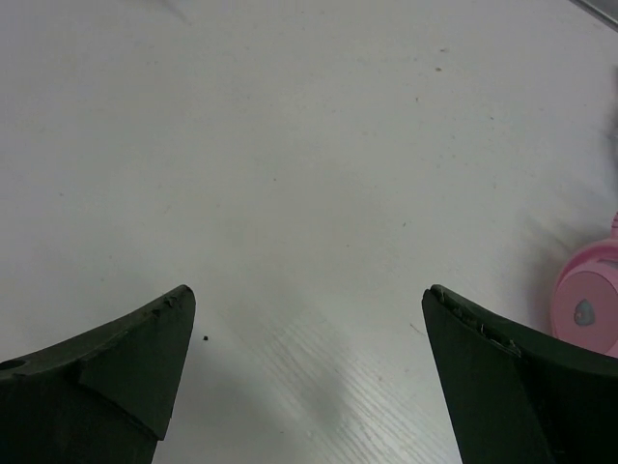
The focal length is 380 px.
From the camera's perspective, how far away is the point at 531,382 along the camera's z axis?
77 millimetres

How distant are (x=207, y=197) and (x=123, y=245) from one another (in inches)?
2.72

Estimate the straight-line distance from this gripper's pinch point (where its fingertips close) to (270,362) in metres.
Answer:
0.13

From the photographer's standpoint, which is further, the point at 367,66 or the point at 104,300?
the point at 367,66

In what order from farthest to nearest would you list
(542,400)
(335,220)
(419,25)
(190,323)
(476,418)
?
(419,25) → (335,220) → (190,323) → (476,418) → (542,400)

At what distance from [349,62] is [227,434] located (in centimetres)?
32.6

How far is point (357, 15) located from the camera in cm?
38.4

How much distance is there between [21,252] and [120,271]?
0.227ft

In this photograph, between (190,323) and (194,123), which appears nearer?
(190,323)

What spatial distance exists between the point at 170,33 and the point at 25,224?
20.9cm

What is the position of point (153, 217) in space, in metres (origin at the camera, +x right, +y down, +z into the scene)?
(-0.120, -0.013, 0.282)

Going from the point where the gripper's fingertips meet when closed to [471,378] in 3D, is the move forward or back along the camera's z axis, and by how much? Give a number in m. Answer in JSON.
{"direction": "back", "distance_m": 0.043}

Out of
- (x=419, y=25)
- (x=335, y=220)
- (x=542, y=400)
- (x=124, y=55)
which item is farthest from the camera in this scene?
(x=419, y=25)

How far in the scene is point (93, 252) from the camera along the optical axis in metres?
0.27

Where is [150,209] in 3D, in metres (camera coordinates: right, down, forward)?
(-0.123, -0.019, 0.284)

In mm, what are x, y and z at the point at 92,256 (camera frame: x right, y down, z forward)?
(-157, 16, 266)

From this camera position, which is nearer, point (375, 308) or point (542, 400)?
point (542, 400)

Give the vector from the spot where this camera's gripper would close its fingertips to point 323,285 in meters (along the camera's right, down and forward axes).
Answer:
(0.009, 0.014, 0.130)

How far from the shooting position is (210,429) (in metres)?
0.24

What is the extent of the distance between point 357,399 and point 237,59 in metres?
0.30

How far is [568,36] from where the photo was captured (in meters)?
0.41

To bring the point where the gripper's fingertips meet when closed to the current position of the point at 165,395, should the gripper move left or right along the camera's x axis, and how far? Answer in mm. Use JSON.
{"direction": "left", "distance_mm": 44}

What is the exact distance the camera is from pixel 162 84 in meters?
0.33

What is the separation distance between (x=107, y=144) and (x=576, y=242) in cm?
39.4

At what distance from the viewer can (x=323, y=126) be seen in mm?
329

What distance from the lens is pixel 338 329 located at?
0.27 m

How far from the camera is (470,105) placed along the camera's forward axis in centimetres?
35.7
